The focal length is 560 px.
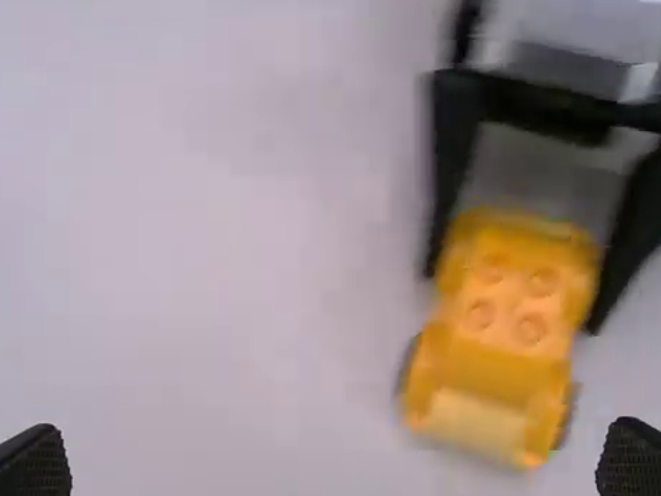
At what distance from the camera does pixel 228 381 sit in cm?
24.1

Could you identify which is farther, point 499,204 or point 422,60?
point 422,60

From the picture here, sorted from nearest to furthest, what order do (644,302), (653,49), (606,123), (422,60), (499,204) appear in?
(653,49) < (606,123) < (644,302) < (499,204) < (422,60)

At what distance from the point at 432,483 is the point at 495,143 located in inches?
5.95

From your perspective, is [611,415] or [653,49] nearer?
[653,49]

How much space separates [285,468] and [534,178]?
0.164 metres

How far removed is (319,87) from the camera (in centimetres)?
28.7

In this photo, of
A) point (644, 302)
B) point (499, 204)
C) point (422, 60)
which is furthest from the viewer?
point (422, 60)

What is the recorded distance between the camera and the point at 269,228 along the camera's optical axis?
263mm

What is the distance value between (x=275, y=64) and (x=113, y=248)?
128 mm

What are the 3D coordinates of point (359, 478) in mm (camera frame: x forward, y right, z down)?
(218, 11, 90)

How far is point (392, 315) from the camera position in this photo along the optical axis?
238mm

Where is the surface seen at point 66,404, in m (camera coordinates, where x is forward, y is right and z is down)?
(0.250, -0.120, 0.071)

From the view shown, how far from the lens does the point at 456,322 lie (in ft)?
0.634

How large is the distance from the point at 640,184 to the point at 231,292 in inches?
6.69

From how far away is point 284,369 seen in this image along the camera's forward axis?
238 millimetres

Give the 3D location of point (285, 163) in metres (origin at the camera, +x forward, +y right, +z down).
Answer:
(0.274, -0.022, -0.042)

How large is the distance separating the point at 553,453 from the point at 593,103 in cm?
12.8

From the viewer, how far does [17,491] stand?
0.080m

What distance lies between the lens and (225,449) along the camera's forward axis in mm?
230

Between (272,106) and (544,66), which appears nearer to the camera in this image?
(544,66)

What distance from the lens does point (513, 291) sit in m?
0.194

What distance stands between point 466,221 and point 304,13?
0.165 m
